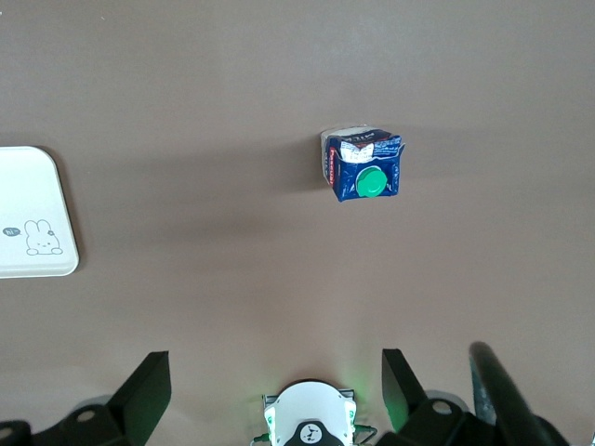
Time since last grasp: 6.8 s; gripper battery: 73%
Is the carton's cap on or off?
The cap is on the carton.
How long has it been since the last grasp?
6.8 seconds
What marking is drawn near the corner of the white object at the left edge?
It has a simple line drawing of a bunny.
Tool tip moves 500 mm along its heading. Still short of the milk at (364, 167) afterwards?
No
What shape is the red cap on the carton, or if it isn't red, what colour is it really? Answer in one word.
Green
